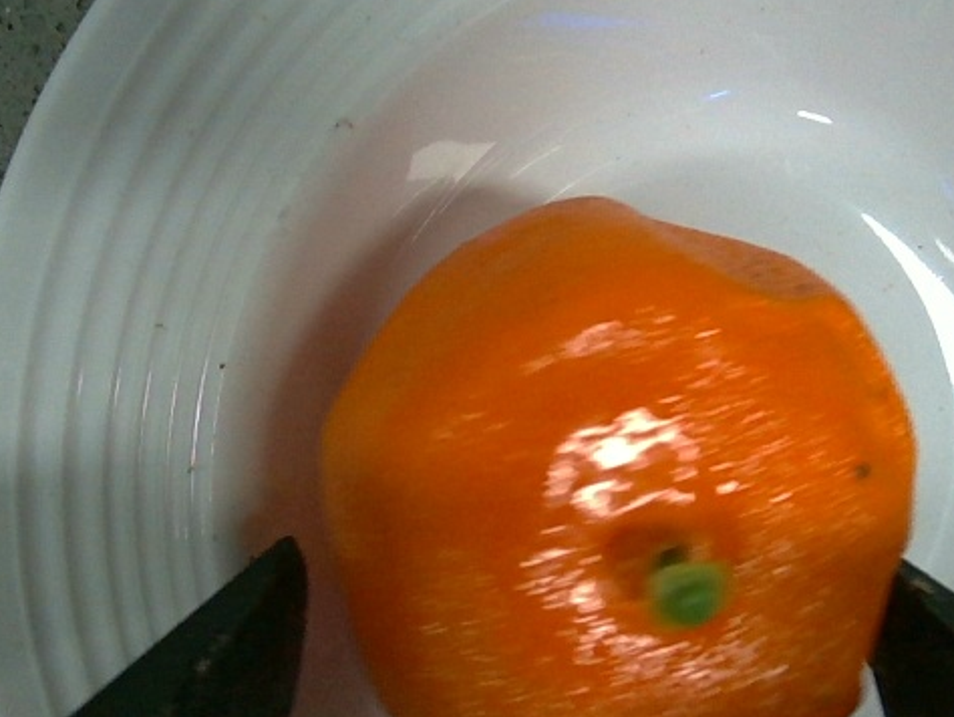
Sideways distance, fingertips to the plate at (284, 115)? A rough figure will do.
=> 37 millimetres left.
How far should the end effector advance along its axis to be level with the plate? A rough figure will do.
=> 28 millimetres.
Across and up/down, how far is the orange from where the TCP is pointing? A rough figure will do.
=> 2 millimetres right, 25 millimetres up.
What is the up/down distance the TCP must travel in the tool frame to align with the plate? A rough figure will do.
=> 50 millimetres up.
